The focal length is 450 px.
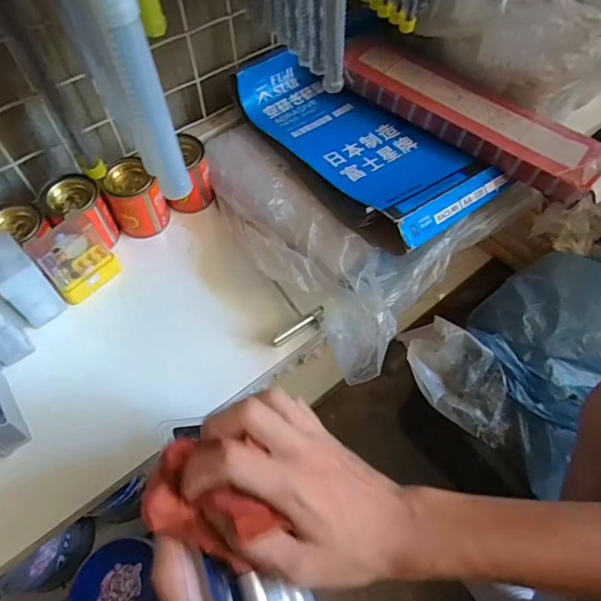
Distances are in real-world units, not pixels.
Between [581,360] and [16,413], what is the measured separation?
611mm

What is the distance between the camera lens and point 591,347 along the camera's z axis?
528mm

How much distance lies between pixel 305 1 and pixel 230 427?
341 millimetres

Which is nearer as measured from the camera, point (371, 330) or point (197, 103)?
point (371, 330)

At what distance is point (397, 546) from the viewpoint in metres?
0.263

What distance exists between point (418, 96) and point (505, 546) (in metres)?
0.438

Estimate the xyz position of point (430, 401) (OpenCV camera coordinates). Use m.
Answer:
(0.165, 0.127, 0.564)

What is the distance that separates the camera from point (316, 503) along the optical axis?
252 millimetres

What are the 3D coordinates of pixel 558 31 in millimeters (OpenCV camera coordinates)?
(257, -268, 443)

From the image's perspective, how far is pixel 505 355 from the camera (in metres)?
0.544

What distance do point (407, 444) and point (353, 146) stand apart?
479 mm

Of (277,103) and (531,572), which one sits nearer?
(531,572)

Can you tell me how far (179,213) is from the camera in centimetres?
51.3

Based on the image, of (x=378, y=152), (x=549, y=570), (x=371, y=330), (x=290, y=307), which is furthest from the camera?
(x=378, y=152)

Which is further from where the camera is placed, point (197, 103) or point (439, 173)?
point (197, 103)

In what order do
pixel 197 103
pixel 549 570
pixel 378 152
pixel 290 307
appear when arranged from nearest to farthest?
pixel 549 570
pixel 290 307
pixel 378 152
pixel 197 103

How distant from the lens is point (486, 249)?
32.22 inches

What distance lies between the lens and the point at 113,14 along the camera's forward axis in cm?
21.3

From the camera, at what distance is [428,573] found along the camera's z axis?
0.258m

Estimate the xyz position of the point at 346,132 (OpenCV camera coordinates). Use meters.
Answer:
(0.053, -0.191, 0.508)

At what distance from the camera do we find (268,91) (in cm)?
52.7

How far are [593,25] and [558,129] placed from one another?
9.8 cm

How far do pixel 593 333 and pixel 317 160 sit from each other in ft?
1.264
